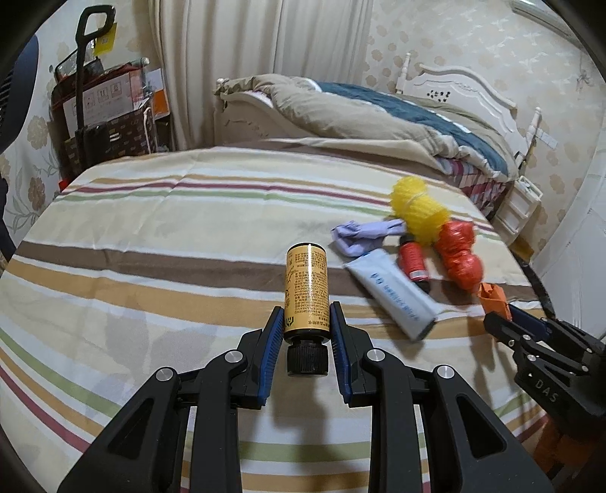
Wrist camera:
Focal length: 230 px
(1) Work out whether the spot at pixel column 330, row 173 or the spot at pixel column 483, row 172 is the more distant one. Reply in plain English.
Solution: Of the spot at pixel column 330, row 173 and the spot at pixel column 483, row 172, the one sitting further away is the spot at pixel column 483, row 172.
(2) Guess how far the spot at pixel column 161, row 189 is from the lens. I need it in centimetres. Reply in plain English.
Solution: The range from the camera to the spot at pixel column 161, row 189 is 25.4 cm.
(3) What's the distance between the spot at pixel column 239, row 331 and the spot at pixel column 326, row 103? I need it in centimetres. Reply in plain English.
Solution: Straight-line distance, the spot at pixel column 239, row 331 to the spot at pixel column 326, row 103: 63.4 cm.
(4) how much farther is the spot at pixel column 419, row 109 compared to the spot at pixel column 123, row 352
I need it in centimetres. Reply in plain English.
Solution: In this image, the spot at pixel column 419, row 109 is behind the spot at pixel column 123, row 352 by roughly 119.0 cm.
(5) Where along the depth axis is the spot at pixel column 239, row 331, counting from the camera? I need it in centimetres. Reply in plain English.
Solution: From the lens, the spot at pixel column 239, row 331 is about 14.8 cm away.
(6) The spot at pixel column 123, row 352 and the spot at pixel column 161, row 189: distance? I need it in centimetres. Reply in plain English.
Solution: distance from the spot at pixel column 123, row 352 to the spot at pixel column 161, row 189 is roughly 21.4 cm
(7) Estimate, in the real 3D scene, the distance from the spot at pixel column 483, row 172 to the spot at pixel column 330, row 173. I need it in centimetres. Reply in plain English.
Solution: distance from the spot at pixel column 483, row 172 to the spot at pixel column 330, row 173 is roughly 95.3 cm
